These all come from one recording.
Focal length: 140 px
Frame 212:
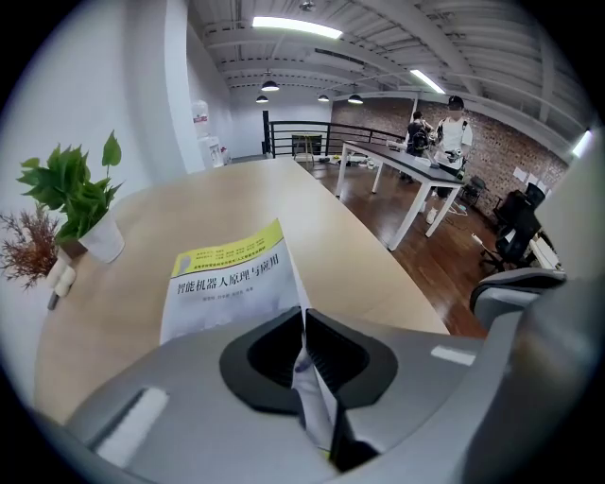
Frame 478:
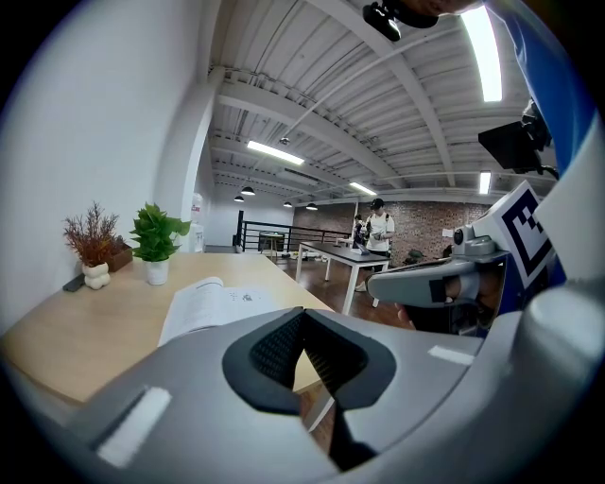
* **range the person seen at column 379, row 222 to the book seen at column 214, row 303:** 89.6 in
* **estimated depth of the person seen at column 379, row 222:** 80.0 in
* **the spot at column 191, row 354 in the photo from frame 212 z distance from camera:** 4.0 in
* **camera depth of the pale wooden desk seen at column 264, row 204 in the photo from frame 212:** 12.6 in
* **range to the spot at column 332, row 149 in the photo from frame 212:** 154.7 in
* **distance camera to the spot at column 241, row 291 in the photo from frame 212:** 6.3 in
